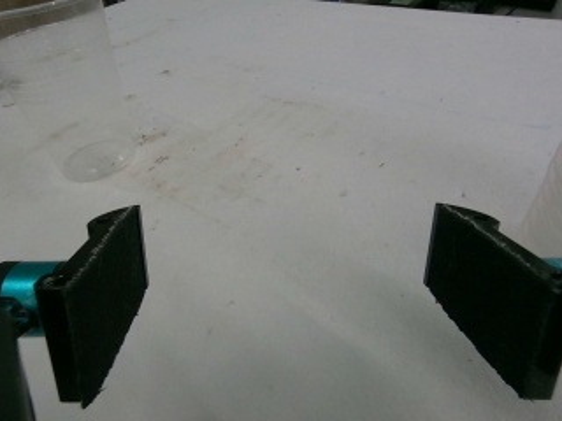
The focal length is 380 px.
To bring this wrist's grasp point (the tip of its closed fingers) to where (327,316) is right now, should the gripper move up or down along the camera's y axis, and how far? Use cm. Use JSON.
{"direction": "down", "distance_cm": 3.1}

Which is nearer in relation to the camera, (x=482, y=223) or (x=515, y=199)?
(x=482, y=223)

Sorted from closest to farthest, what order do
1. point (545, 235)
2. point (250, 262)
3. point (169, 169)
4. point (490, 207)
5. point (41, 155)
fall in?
point (545, 235)
point (250, 262)
point (490, 207)
point (169, 169)
point (41, 155)

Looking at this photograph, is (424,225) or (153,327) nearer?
(153,327)

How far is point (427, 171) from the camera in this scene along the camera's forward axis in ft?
0.678

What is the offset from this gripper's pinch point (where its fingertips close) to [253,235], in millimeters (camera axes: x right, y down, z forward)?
(-11, 3, 62)

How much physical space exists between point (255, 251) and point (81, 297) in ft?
0.346

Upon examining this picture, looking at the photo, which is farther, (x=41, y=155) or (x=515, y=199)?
(x=41, y=155)

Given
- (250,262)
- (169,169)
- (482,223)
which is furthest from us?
(169,169)

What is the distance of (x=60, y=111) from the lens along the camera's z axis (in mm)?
183

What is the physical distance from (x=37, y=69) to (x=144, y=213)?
0.083 m

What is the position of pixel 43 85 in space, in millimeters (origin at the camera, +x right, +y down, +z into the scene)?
(-114, -60, 172)

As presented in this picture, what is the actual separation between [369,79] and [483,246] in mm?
234

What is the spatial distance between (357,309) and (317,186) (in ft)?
0.244

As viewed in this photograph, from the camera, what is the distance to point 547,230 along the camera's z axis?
120mm

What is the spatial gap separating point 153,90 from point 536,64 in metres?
0.290

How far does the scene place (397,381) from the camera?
0.410 ft

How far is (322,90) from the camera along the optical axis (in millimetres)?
282

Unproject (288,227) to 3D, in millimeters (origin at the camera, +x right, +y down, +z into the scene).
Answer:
(3, 8, 178)

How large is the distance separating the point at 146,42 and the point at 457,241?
0.404m

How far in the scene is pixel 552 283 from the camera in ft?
0.224

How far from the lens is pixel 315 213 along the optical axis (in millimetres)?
185

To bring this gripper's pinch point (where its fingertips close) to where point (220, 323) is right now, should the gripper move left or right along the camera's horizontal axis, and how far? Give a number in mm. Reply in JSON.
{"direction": "left", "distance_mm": 21}

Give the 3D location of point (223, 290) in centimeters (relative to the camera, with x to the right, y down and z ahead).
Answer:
(-2.3, 3.2, 15.2)

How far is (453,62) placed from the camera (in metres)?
0.308

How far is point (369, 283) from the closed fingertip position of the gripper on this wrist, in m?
0.058

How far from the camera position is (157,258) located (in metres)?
0.165
